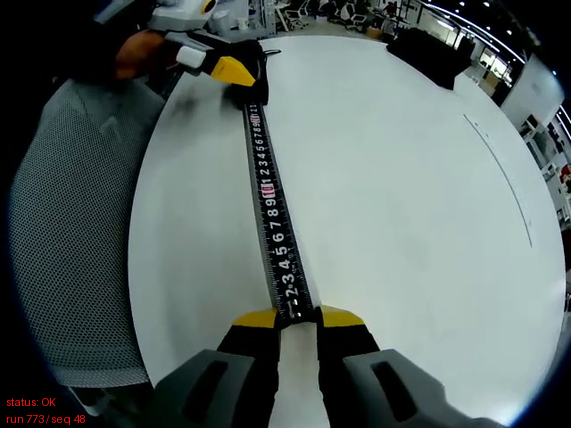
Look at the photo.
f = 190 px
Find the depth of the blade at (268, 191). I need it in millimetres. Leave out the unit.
146
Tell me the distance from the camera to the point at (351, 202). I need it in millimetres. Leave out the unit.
156
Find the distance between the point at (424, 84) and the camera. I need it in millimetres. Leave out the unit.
265
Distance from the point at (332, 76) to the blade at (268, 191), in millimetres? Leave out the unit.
252
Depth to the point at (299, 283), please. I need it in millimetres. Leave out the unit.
121
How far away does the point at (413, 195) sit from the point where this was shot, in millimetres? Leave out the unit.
158
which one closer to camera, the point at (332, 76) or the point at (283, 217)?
point at (283, 217)
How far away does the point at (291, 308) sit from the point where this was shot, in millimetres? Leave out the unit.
111
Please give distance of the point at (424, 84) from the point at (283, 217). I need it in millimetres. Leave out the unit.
447
